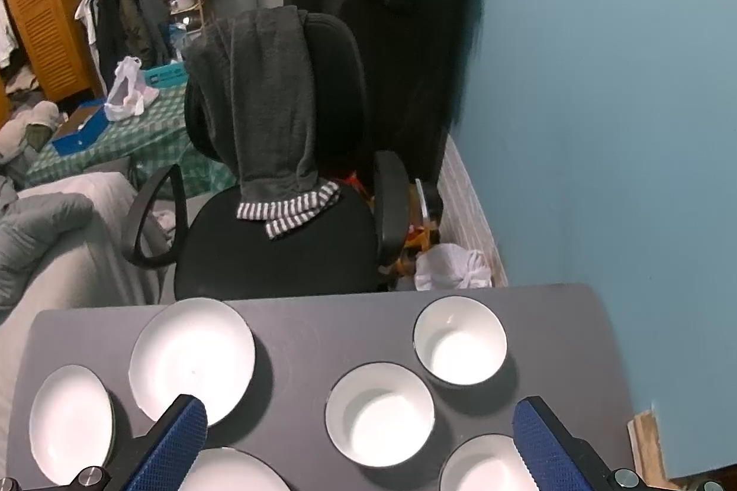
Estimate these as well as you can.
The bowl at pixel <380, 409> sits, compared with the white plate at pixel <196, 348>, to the right in the photo.
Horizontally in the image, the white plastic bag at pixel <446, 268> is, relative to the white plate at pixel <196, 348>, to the right.
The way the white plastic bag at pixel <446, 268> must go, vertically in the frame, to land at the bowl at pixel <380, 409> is down.
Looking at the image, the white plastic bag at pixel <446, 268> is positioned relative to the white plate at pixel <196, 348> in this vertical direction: up.
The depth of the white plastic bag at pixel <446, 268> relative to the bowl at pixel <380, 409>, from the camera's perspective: farther.
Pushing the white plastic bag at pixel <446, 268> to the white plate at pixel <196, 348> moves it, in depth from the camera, closer
